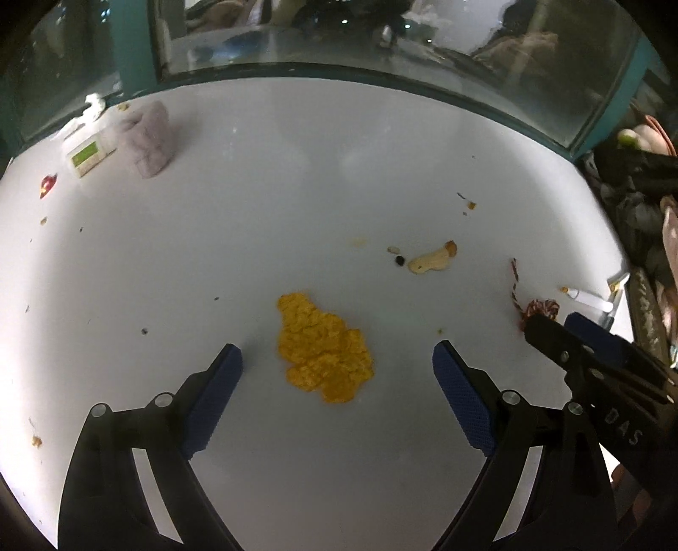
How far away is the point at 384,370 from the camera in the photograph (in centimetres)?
12.3

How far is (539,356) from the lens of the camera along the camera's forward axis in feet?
0.448

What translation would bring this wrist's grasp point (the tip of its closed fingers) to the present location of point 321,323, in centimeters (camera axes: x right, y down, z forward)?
(-0.7, -1.1, -0.5)

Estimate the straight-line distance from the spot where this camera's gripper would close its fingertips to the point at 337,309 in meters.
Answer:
0.018

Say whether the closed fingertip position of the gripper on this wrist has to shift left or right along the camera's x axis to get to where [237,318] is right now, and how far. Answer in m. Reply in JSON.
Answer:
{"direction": "left", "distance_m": 0.050}

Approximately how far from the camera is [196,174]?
0.550ft

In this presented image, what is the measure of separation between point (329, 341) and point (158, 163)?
18.8 centimetres

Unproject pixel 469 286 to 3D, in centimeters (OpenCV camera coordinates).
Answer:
(8.6, 0.7, 15.4)

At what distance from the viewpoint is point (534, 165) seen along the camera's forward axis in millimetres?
272

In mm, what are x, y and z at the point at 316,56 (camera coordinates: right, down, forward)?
(-28, -300, 262)

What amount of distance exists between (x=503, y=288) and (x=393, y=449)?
0.130 m

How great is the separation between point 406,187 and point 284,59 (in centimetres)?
27.2

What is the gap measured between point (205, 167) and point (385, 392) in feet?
0.648

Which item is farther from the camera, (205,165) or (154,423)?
(205,165)

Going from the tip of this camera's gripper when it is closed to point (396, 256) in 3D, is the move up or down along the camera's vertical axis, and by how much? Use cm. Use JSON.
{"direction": "up", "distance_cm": 4.7}

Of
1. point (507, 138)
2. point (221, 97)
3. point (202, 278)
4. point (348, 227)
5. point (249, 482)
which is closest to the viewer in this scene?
point (249, 482)

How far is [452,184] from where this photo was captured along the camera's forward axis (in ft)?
0.663

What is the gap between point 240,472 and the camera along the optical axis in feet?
0.292

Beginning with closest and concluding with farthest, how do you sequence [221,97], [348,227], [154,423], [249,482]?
1. [154,423]
2. [249,482]
3. [348,227]
4. [221,97]

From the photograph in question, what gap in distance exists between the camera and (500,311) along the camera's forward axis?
149mm

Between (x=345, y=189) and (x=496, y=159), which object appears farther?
(x=496, y=159)

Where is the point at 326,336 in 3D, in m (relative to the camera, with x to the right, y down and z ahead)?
(-0.005, 0.029, 0.122)

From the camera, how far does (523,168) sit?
0.257m

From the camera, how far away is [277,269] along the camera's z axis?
0.462ft

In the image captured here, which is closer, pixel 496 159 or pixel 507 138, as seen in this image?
pixel 496 159

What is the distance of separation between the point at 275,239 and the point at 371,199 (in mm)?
73

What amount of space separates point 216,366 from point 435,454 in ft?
0.373
